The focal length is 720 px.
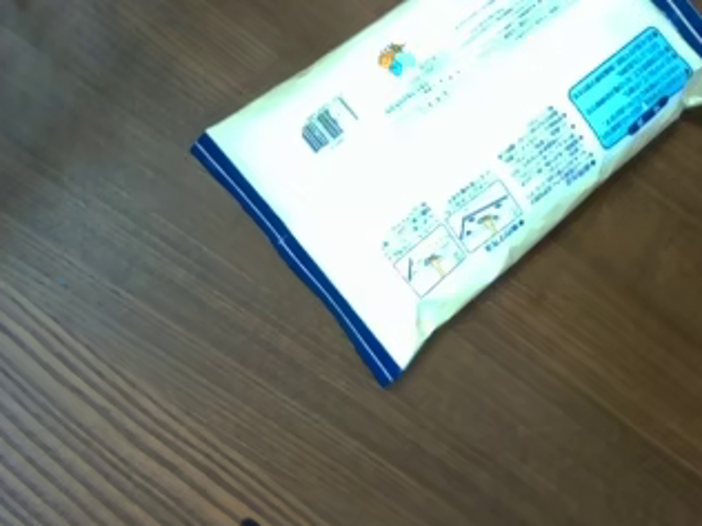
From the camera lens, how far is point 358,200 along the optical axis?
0.321 metres

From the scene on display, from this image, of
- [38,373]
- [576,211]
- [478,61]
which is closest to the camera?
[38,373]

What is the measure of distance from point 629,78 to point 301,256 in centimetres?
17.6

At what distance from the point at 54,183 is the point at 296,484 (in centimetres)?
17.2

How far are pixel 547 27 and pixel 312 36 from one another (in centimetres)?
11.2

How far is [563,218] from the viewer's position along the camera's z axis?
0.355 meters

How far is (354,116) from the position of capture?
12.77 inches

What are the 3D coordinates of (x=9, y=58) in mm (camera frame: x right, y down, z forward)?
(-156, -93, 327)

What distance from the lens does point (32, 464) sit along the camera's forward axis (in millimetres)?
303

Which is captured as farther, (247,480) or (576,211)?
(576,211)

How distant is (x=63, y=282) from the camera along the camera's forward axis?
0.316m

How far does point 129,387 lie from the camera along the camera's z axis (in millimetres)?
313

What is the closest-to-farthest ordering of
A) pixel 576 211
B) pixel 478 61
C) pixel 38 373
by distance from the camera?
1. pixel 38 373
2. pixel 478 61
3. pixel 576 211

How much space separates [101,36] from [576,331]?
265 mm

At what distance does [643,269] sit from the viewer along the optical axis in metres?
0.358

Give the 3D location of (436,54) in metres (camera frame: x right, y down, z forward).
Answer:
(0.039, -0.096, 0.331)

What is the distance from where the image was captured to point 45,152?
1.059 feet

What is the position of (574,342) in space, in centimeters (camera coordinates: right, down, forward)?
(10.7, 3.8, 34.6)

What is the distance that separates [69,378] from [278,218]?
114mm

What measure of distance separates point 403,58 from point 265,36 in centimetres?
6.9

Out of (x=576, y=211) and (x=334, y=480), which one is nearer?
(x=334, y=480)

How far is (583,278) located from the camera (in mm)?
352

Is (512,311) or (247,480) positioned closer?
(247,480)
